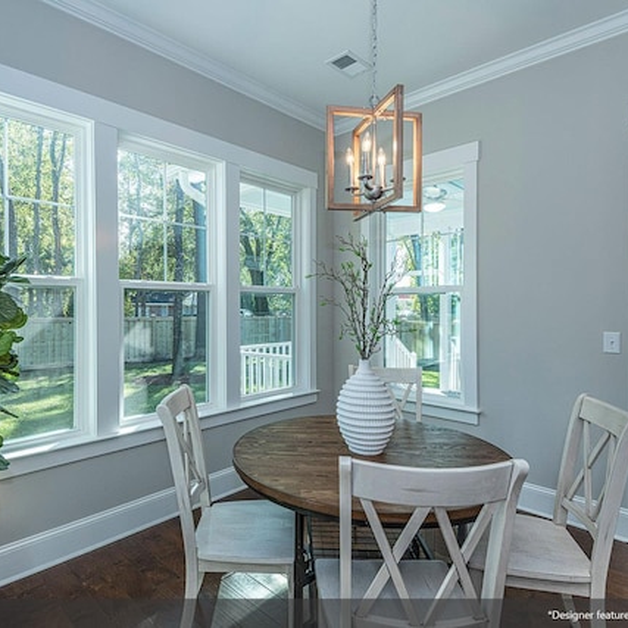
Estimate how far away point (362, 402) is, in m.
1.737
